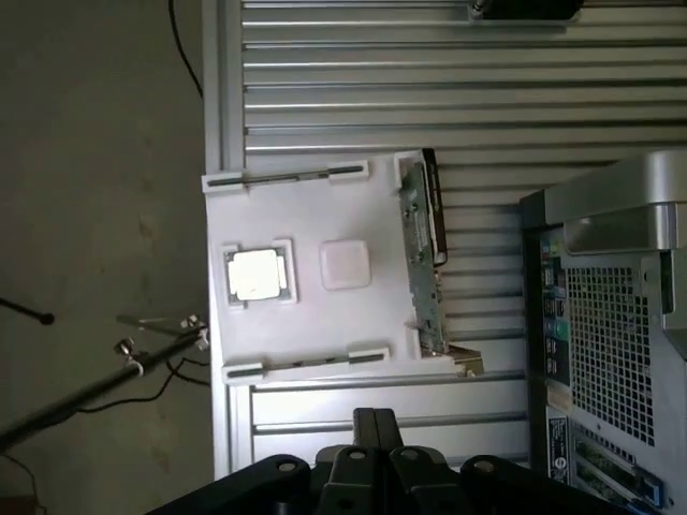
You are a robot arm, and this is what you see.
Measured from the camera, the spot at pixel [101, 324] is 124.1 cm away.
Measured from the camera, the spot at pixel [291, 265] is 37.7 cm away.
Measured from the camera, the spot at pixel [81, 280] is 124.6 cm away.
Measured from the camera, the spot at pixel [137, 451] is 123.4 cm away.
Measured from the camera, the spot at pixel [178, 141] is 126.0 cm away.
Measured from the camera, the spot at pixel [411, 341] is 36.8 cm away.
